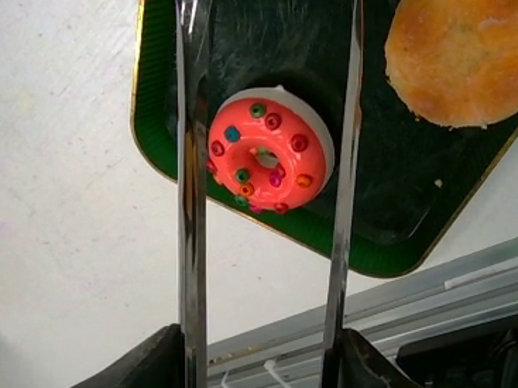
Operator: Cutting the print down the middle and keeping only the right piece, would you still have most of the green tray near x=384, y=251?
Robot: Yes
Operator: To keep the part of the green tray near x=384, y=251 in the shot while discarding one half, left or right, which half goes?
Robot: Left
